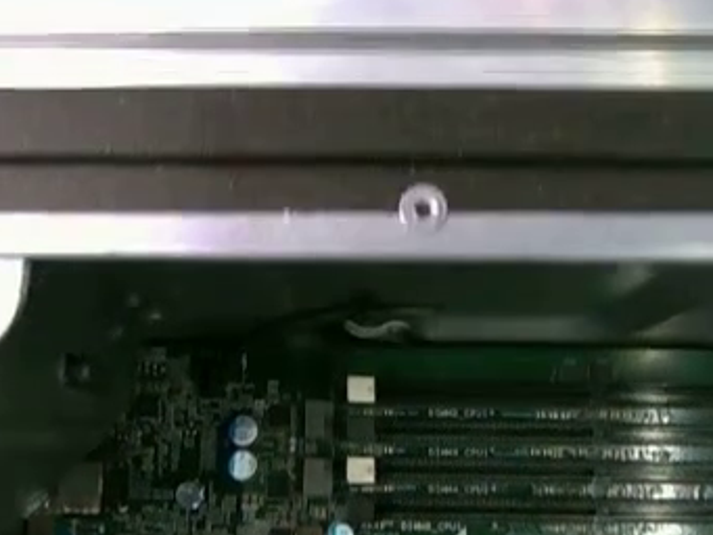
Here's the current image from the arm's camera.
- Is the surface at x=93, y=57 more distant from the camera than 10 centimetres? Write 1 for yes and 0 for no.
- 1
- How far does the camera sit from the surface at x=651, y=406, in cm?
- 23 centimetres.
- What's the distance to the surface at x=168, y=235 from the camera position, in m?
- 0.09 metres.
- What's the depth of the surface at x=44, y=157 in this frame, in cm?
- 9 centimetres.
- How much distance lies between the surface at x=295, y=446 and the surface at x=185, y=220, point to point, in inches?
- 6 inches.
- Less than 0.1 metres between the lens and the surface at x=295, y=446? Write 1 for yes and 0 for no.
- 0
